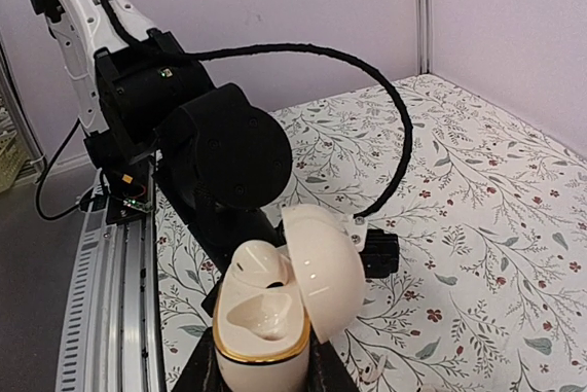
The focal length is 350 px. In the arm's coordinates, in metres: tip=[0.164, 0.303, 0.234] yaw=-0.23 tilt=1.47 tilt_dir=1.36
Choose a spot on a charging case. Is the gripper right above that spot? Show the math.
Charging case: pixel (260, 328)
Going straight down, the gripper lands at: (263, 341)
Offset right in the image ≈ 0.003 m
Offset up in the image ≈ -0.010 m, after correcting for the viewing angle (in raw pixels, the point is above the landing spot)
Image right, in the arm's axes = (cos(yaw), sin(yaw)) = (cos(-0.23), sin(-0.23)) = (0.974, -0.228)
Image up, in the arm's axes = (-sin(yaw), cos(yaw)) = (0.228, 0.974)
Move = offset right × image right + offset up × image up = 0.003 × (0.974, -0.228) + (-0.010) × (0.228, 0.974) = (0.001, -0.010) m
Goal = tip + move = (0.164, 0.303) + (0.001, -0.010) = (0.165, 0.293) m
Length of the move = √(0.001² + (-0.010)²) = 0.010 m
Lined up (within 0.02 m)? 0.010 < 0.02, so yes
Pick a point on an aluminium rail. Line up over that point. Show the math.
Aluminium rail: pixel (119, 308)
Going straight down, the gripper lands at: (263, 341)
Offset right in the image ≈ -0.213 m
Offset up in the image ≈ 0.182 m
Image right, in the arm's axes = (cos(yaw), sin(yaw)) = (cos(-0.23), sin(-0.23)) = (0.974, -0.228)
Image up, in the arm's axes = (-sin(yaw), cos(yaw)) = (0.228, 0.974)
Move = offset right × image right + offset up × image up = -0.213 × (0.974, -0.228) + 0.182 × (0.228, 0.974) = (-0.166, 0.226) m
Goal = tip + move = (0.164, 0.303) + (-0.166, 0.226) = (-0.002, 0.529) m
Length of the move = √((-0.166)² + 0.226²) = 0.280 m
Lined up before the move (within 0.02 m)? 0.280 ≥ 0.02, so no
